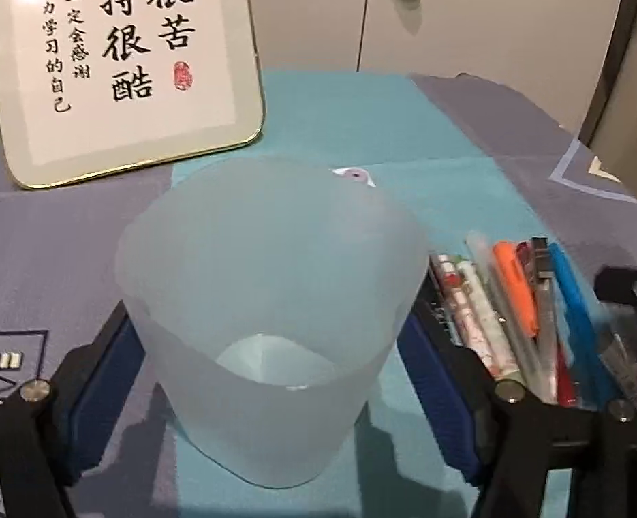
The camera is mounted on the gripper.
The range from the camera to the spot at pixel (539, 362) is 18.2 cm.
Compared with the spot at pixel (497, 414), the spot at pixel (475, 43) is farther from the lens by 51.5 cm.
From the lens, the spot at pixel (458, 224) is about 26.1 cm away.
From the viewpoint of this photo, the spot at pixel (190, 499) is 13.1 cm away.
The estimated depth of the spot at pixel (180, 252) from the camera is 12.0 cm.
